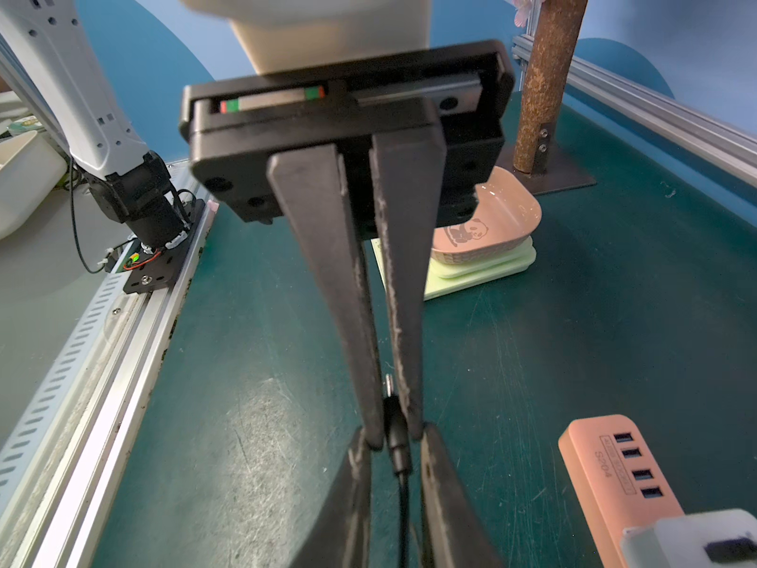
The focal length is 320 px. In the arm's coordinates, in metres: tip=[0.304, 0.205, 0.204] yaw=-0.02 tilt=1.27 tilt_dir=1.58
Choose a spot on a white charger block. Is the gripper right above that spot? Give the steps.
White charger block: pixel (664, 545)
Where the gripper would land: (390, 449)
Gap right in the image: about 0.124 m
Gap up in the image: about -0.008 m
Image right, in the arm's axes = (cos(yaw), sin(yaw)) = (cos(-0.02), sin(-0.02)) = (1.000, -0.020)
Image up, in the arm's axes = (-sin(yaw), cos(yaw)) = (0.020, 1.000)
Move = gap right * image right + gap up * image up = 0.124 * (1.000, -0.020) + (-0.008) * (0.020, 1.000) = (0.124, -0.010) m
Goal = tip + move = (0.304, 0.205) + (0.124, -0.010) = (0.428, 0.195) m
Length of the move = sqrt(0.124^2 + (-0.010)^2) = 0.124 m
Lined up (within 0.02 m)? 0.124 >= 0.02, so no
